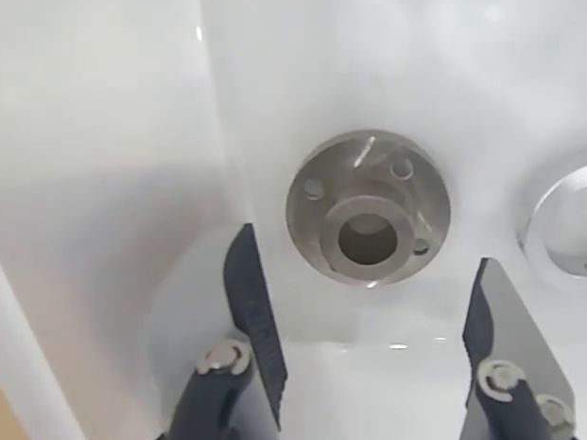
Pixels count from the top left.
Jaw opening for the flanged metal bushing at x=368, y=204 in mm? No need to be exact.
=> 54 millimetres
